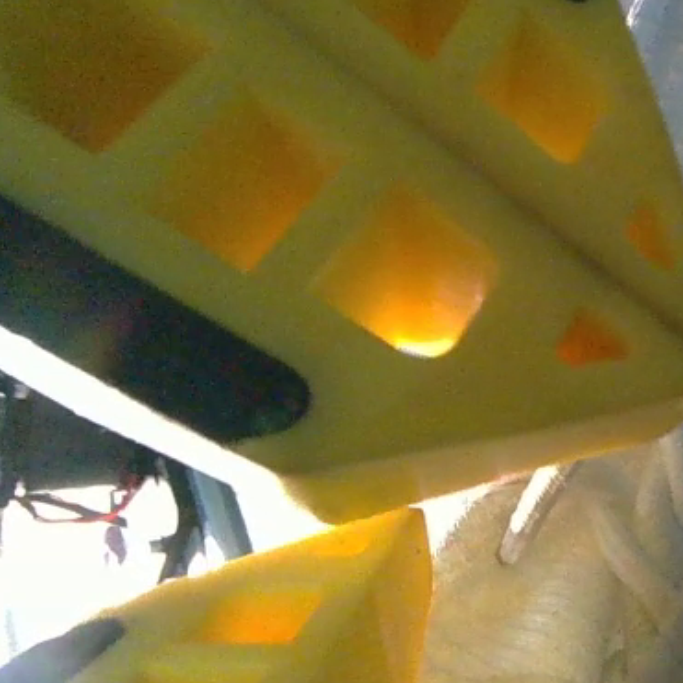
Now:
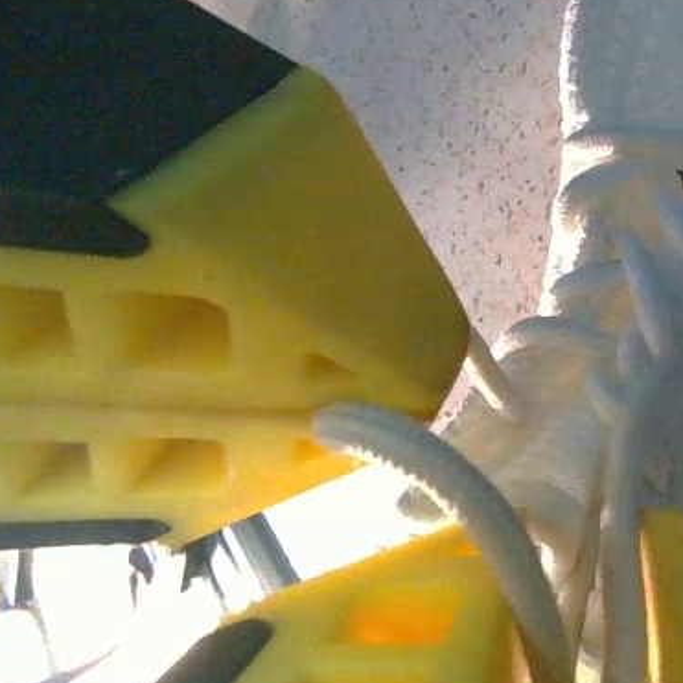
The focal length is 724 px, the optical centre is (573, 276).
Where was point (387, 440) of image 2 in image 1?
moved
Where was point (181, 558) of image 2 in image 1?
[157, 554]
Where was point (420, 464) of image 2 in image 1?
moved
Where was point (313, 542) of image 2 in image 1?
hidden
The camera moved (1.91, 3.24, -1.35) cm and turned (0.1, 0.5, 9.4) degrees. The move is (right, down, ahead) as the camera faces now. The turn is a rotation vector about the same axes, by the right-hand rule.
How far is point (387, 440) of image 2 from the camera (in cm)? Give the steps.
In image 1: it moved, so can't triangulate
Depth ~ 7.1 cm
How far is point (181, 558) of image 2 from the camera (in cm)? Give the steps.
In image 1: (157, 554)
Lens distortion: small
With the camera's turn undone = (157, 554) rotated by (-0.1, -0.5, -9.4) degrees = (200, 622)
Parallax in y = 622 - 558 = 64 px
Pixels from centre = 622 - 276 = 346 px
Depth = (focal length * move down - pixels from centre * move ahead) / parallax = (724 * 3.24 - 346 * (-1.35)) / 64 = (2345.76 - (-467.1)) / 64 = 2812.86 / 64 = 44.0 cm
